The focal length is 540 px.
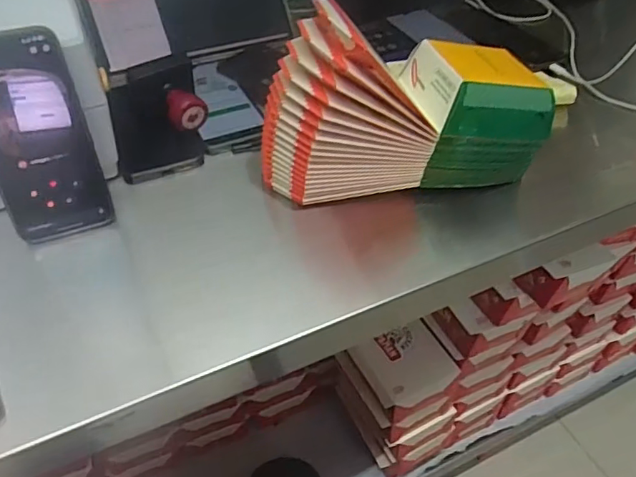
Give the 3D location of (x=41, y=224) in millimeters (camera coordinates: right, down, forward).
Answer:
(-231, -12, 456)

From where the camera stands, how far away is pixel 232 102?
1.998 feet

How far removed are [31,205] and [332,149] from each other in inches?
9.92

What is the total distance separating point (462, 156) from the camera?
18.42 inches

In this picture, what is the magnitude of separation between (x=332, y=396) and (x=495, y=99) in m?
0.686

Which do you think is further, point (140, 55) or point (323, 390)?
point (323, 390)

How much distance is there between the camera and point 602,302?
0.864 m

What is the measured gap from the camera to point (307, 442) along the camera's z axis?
99.8cm

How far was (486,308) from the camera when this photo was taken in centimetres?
71.3

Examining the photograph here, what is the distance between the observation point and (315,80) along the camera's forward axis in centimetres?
42.1

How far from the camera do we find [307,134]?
44.2cm

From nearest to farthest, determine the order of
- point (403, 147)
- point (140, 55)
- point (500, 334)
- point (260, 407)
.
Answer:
point (403, 147), point (140, 55), point (500, 334), point (260, 407)

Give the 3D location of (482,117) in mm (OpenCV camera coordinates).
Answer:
(137, -101, 448)

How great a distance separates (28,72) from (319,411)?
2.519 feet

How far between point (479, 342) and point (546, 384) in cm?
38.0

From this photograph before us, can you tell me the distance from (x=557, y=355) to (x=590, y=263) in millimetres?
338

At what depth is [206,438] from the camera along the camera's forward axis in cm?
94.4

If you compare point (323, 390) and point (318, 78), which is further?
point (323, 390)

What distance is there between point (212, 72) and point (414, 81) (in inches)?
10.39

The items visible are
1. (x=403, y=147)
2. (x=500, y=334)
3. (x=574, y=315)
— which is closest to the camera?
(x=403, y=147)

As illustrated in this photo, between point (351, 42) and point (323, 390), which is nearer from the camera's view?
point (351, 42)

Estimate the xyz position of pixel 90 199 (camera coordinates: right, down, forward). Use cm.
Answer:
(-19.3, -3.4, 46.2)

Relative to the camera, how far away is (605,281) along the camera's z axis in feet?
2.690
